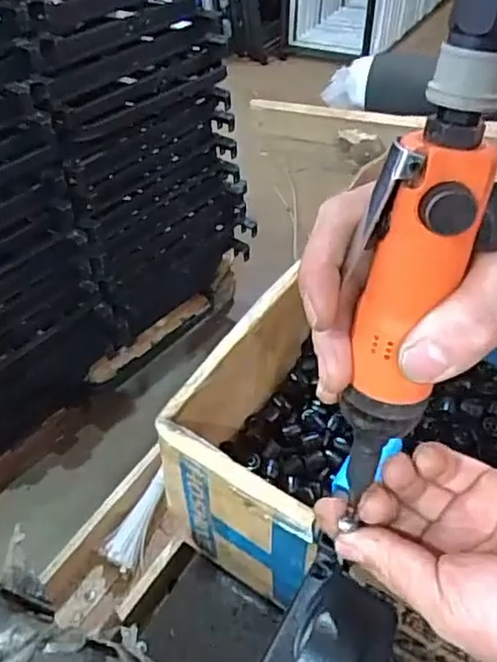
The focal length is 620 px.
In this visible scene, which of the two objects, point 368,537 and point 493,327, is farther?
point 368,537

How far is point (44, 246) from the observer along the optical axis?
131.4 centimetres

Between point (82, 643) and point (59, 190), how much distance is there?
0.99 meters

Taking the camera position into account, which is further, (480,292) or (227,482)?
(227,482)

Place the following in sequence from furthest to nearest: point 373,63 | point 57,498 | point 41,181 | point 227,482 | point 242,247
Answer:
1. point 242,247
2. point 57,498
3. point 41,181
4. point 373,63
5. point 227,482

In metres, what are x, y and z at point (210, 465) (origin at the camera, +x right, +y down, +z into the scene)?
(-0.032, 0.107, 0.508)

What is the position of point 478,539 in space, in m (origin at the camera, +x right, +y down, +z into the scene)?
(0.120, 0.109, 0.351)

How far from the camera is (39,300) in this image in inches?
54.66

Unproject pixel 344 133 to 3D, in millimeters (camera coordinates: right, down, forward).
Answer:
(150, -313, 977)

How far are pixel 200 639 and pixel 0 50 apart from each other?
966 millimetres

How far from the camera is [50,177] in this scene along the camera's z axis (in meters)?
1.20

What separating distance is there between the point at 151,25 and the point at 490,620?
1345 millimetres

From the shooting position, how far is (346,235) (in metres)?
0.27

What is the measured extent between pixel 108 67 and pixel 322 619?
117.1 centimetres

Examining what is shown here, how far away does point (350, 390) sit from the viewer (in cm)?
29.5

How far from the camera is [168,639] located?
60.0 centimetres

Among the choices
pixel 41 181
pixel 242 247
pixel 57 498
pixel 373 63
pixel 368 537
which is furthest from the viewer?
pixel 242 247

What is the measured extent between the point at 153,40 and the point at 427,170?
1.29 m

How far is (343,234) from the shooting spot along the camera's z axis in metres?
0.27

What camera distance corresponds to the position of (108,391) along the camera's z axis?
5.290ft

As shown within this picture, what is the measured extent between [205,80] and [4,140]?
576 millimetres

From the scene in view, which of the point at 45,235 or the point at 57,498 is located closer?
the point at 45,235

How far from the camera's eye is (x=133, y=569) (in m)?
0.68
